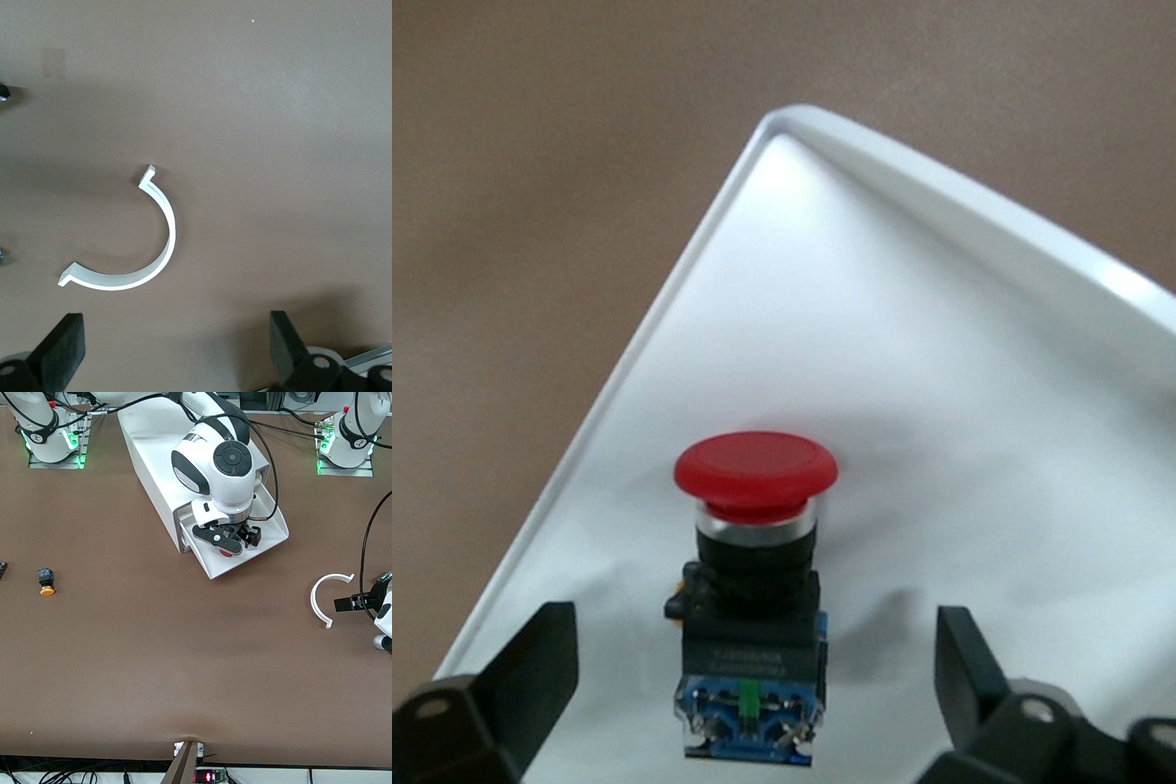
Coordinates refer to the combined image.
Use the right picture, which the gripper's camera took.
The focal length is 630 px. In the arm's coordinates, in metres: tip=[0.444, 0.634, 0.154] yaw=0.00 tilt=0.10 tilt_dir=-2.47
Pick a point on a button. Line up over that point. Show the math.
Button: pixel (753, 572)
Going straight down, the gripper lands at: (762, 625)
Offset right in the picture ≈ 0.000 m
Offset up in the picture ≈ 0.020 m
Picture right, in the arm's axes = (cos(yaw), sin(yaw)) = (cos(0.00), sin(0.00)) = (1.000, 0.000)
Picture up, in the arm's axes = (-sin(yaw), cos(yaw)) = (0.000, 1.000)
Move = offset right · picture right + offset up · picture up = 0.000 · (1.000, 0.000) + 0.020 · (0.000, 1.000) = (0.000, 0.020) m
Target = tip + move = (0.444, 0.634) + (0.000, 0.020) = (0.444, 0.654) m
Length of the move = √(0.000² + 0.020²) = 0.02000 m
Already lined up (within 0.02 m)? 0.02000 ≥ 0.02, so no
